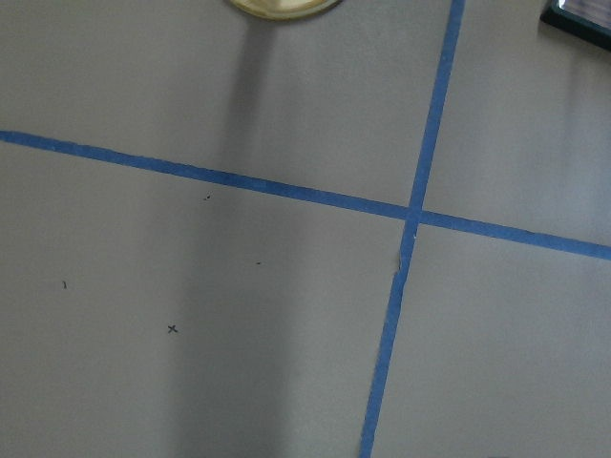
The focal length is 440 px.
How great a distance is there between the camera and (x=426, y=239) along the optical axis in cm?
33.7

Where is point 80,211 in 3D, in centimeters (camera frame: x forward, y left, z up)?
(34.9, 17.9, 1.3)

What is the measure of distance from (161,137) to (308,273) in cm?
15.6

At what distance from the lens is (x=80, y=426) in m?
0.35

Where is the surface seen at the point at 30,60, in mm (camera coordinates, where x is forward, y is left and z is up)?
(350, 220, 133)

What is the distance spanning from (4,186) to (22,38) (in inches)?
4.69

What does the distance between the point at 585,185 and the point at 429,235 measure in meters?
0.12

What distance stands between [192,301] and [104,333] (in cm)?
7.5

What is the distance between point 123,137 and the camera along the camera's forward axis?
34.7 centimetres

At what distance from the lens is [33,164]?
35.0 cm

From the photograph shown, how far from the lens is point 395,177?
33.8 cm

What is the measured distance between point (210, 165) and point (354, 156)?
112 mm

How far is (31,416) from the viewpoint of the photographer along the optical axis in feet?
1.15

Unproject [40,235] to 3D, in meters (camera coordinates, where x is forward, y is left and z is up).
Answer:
(0.350, 0.211, -0.006)

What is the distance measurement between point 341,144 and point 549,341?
0.22 m

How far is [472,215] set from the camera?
13.22 inches

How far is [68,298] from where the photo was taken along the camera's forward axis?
0.35 meters

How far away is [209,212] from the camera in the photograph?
344 mm
